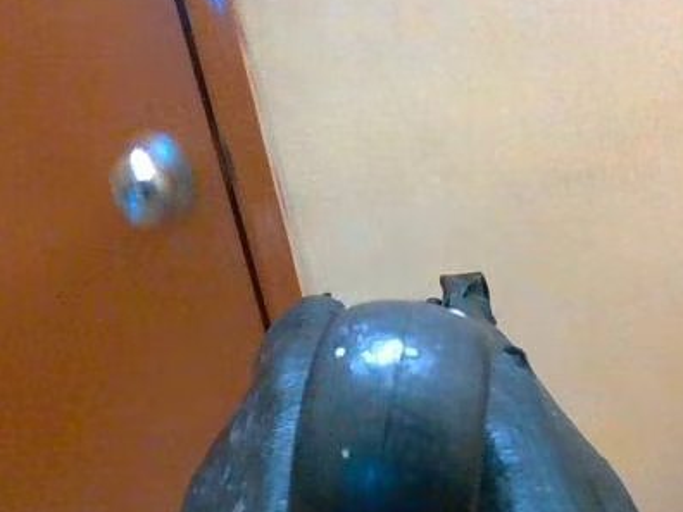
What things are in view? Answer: Door, doorknob, door frame, pale wall, black gripper
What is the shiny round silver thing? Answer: It is a doorknob.
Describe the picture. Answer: A black gripper is held in front of a reddish-brown wooden door with a shiny round knob, next to a plain cream-coloured surface.
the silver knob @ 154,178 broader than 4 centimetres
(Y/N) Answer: Y
